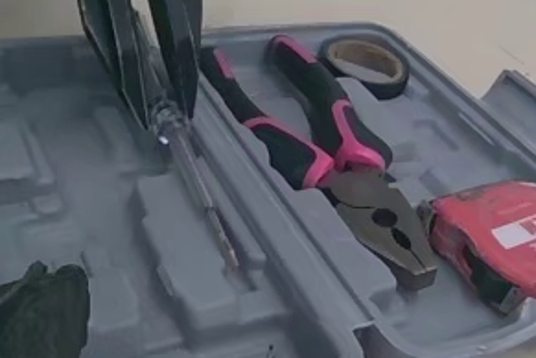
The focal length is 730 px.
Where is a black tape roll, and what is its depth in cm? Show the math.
Location: (361, 59)
Edges: (326, 42), (406, 84)
Span in pixels = √((406 - 326)² + (84 - 42)²) = 90 px
Actual span ≈ 4.3 cm
Depth = focal length × actual span / span in pixels = 730 × 4.3 / 90 = 34.9 cm
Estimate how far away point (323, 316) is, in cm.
19.4
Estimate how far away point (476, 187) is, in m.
0.26
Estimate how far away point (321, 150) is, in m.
0.26
